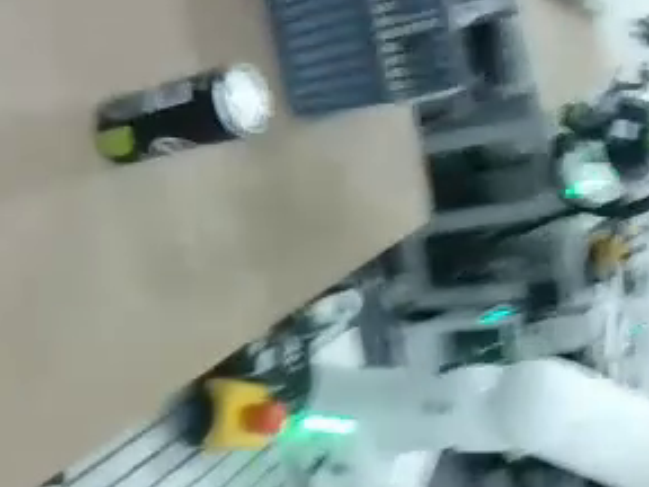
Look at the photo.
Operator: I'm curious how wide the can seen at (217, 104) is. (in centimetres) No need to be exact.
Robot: Edge to edge, the can seen at (217, 104) spans 5 centimetres.
